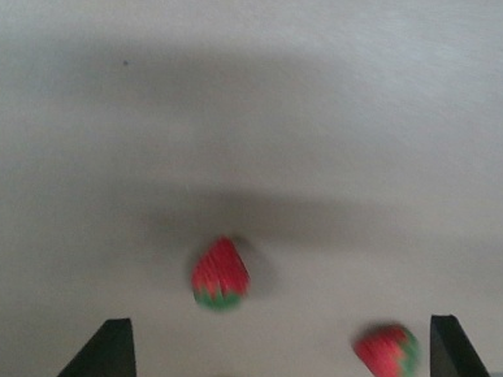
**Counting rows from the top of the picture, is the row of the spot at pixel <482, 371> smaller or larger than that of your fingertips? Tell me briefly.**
The row number is larger for the spot at pixel <482, 371>.

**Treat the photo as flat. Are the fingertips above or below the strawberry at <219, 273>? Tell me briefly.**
The fingertips appear below the strawberry at <219, 273> in the photo.

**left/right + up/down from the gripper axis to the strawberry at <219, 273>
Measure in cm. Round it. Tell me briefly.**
Move 4 centimetres left and 2 centimetres down.

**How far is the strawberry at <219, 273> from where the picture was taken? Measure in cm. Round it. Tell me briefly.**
I'd say 27 centimetres.

